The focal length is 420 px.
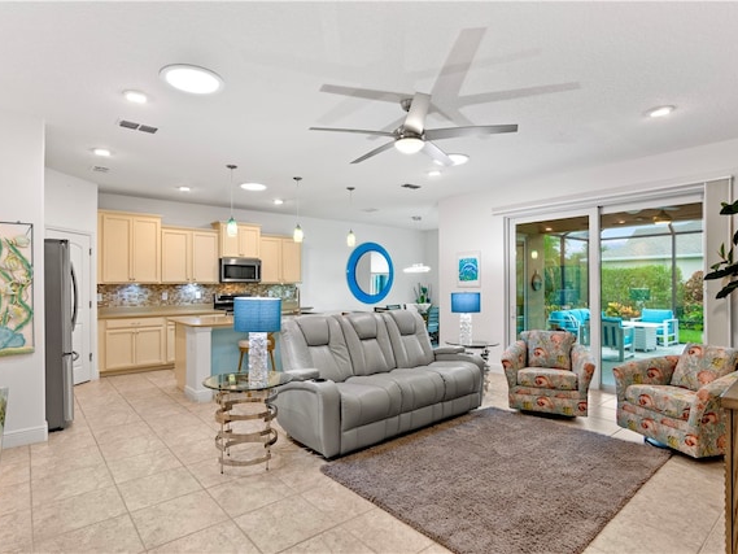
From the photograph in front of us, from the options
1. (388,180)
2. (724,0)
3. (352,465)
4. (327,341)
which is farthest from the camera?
(388,180)

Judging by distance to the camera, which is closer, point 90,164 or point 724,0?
point 724,0

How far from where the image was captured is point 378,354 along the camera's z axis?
406cm

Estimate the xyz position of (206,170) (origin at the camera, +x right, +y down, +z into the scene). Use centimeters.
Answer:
(-197, -129, 506)

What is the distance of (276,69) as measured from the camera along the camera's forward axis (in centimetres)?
269

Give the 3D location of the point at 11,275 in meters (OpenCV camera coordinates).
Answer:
(-2.82, -0.01, 3.23)

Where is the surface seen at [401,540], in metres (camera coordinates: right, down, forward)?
(0.16, 1.35, 2.18)

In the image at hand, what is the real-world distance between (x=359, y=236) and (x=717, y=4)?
754 cm

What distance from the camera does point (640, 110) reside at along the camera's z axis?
346cm

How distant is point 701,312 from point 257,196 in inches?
229

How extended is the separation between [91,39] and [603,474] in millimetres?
4176

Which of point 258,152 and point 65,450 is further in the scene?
point 258,152

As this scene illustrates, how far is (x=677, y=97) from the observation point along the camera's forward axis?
322 centimetres

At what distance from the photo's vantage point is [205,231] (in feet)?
22.5

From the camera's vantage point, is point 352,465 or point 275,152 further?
point 275,152

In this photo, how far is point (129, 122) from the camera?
3547 millimetres

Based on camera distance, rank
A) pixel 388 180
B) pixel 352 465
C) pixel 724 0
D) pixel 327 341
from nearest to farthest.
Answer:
pixel 724 0 → pixel 352 465 → pixel 327 341 → pixel 388 180

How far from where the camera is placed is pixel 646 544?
2179mm

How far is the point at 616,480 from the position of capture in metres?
2.84

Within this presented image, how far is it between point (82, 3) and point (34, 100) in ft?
5.09

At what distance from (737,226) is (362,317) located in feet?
12.1

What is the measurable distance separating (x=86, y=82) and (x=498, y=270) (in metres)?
5.11

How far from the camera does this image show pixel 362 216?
845 centimetres
